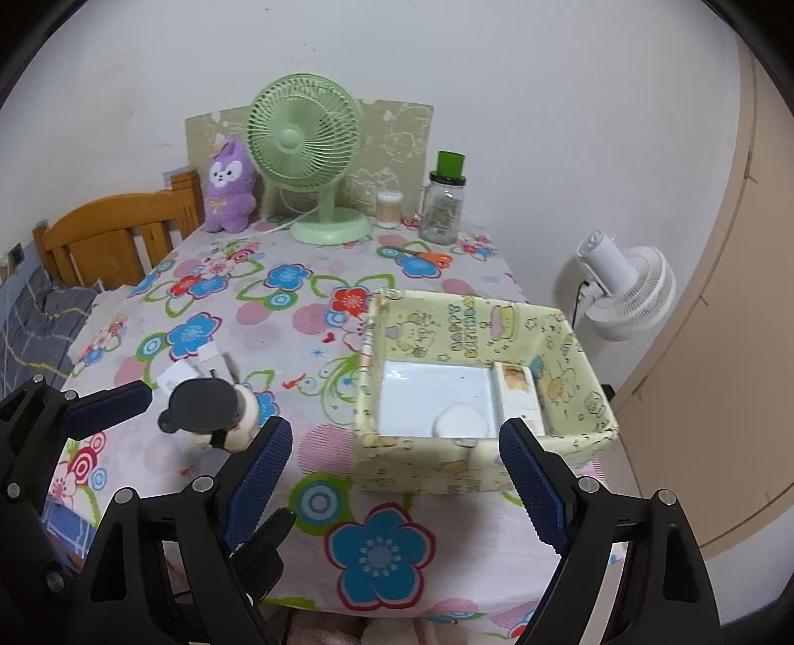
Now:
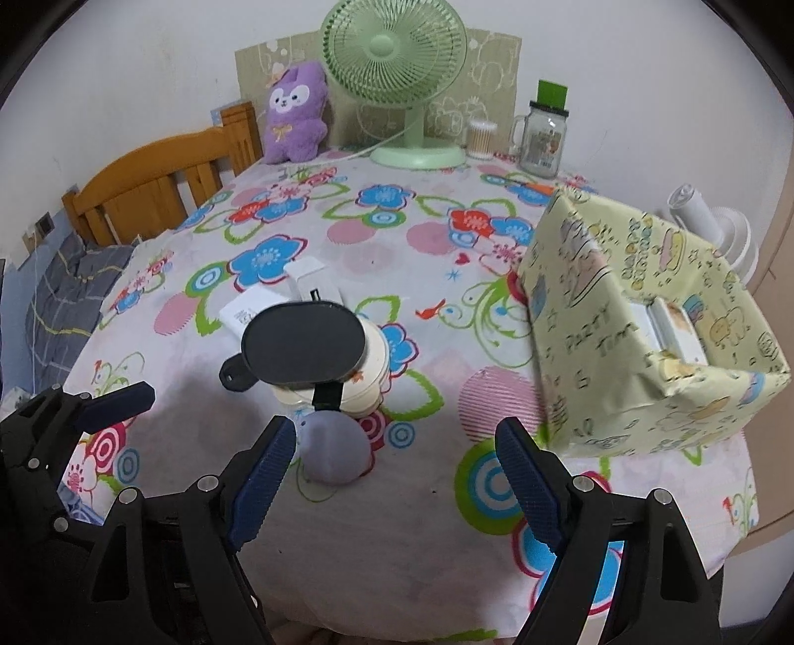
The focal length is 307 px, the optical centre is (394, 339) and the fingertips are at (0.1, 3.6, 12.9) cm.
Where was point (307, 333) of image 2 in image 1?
[205, 399]
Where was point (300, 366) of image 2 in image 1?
[200, 421]
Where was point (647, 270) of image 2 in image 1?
[479, 342]
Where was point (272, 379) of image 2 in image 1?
[186, 427]
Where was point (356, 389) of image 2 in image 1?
[234, 436]
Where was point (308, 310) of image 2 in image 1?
[207, 384]
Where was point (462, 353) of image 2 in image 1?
[308, 414]
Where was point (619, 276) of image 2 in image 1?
[447, 349]
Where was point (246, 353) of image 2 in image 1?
[171, 409]
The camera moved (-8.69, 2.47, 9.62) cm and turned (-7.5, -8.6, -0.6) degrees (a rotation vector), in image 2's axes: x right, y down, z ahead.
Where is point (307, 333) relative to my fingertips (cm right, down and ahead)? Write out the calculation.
Match in image 1: (205, 399)
Lens distortion: too large to triangulate
Depth ≈ 17.7 cm
Right of the camera ≈ -5.2 cm
Down from the camera ≈ -0.4 cm
From the fingertips = (right, down, depth) - fingertips = (-5.2, -0.4, 17.7) - (0.1, 3.6, 12.9) = (-5.3, -4.0, 4.8) cm
Between the fingers? no
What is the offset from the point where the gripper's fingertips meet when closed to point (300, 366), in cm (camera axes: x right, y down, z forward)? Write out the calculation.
Match in image 1: (200, 421)
Lens distortion: too large to triangulate
Depth ≈ 16.6 cm
Right of the camera ≈ -5.3 cm
Down from the camera ≈ 1.5 cm
From the fingertips = (right, down, depth) - fingertips = (-5.3, 1.5, 16.6) - (0.1, 3.6, 12.9) = (-5.4, -2.1, 3.7) cm
Between the fingers? no
